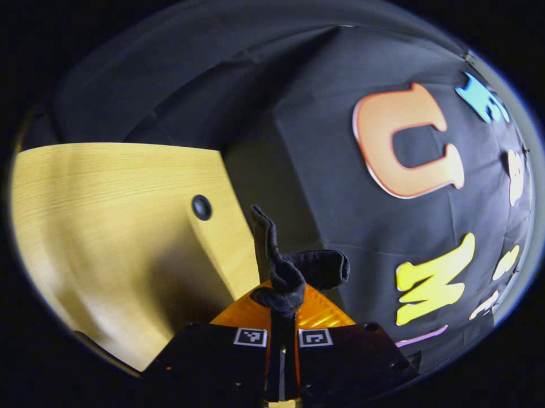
Compute the depth of the surface at (x=424, y=203) in camera coordinates. Answer: 14 in
Depth reading at the surface at (x=172, y=294)? Answer: 8 in
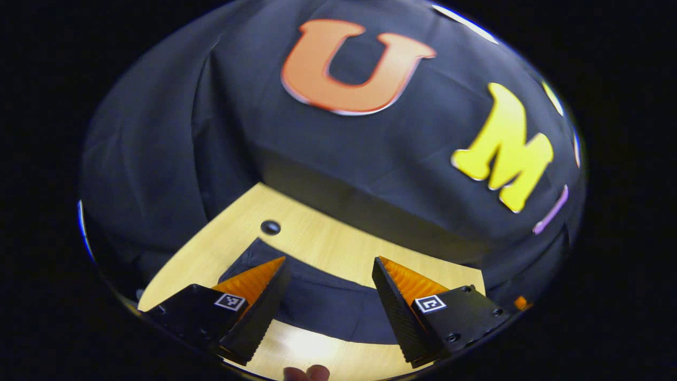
Compute the depth of the surface at (x=434, y=85) in camera coordinates. Answer: 11 in
Depth reading at the wooden desk at (x=327, y=239)? Answer: 20 in
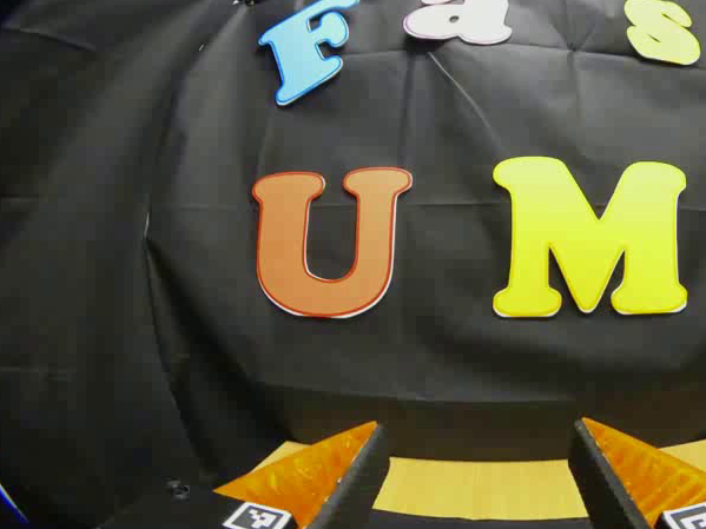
Compute the depth of the surface at (x=431, y=271) in camera coordinates. Answer: 25 in
Depth reading at the table at (x=493, y=487)? Answer: 20 in
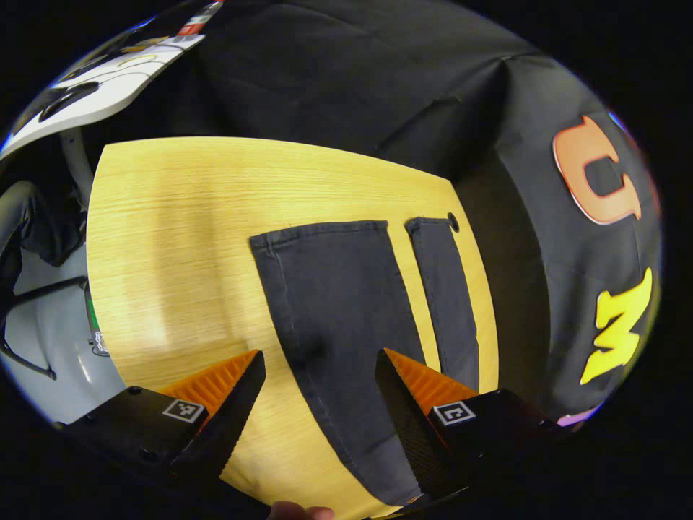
Compute the depth of the pale wooden tabletop at (x=185, y=238) in camera coordinates. Answer: 6 in
Depth reading at the surface at (x=458, y=156)? Answer: 23 in
